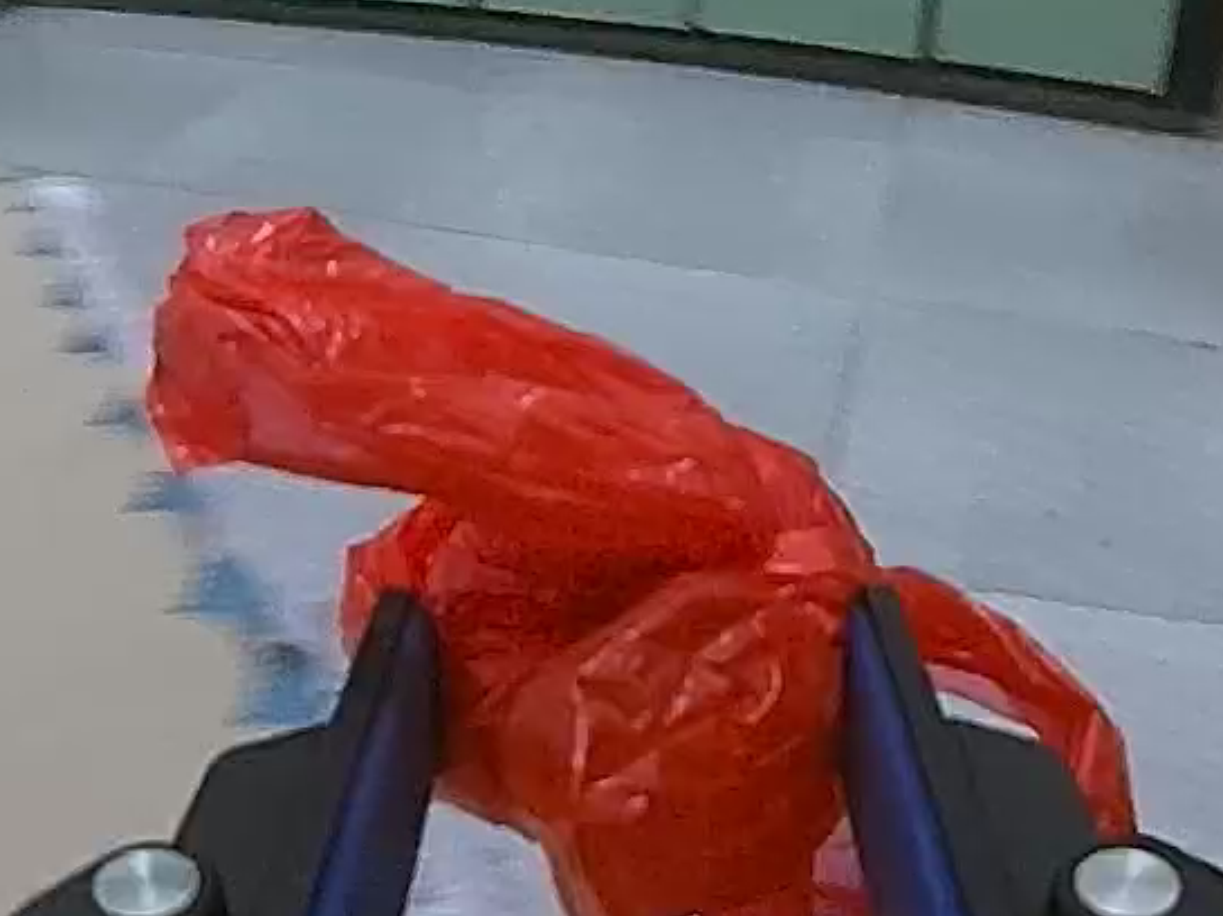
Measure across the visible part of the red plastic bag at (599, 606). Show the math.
True size: about 4.0 cm
Edges: (448, 797), (741, 428)
Size in the image = sqrt((741 - 448)^2 + (797 - 428)^2) = 471 px
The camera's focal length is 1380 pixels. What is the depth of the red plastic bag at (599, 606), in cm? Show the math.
Distance from the camera = focal length * true size / size in the image = 1380 * 4.0 / 471 = 11.7 cm
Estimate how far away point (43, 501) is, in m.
0.30
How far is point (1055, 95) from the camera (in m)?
2.05
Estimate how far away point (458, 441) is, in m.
0.11
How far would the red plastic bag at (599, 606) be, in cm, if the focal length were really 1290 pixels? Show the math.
Distance from the camera = focal length * true size / size in the image = 1290 * 4.0 / 471 = 11.0 cm
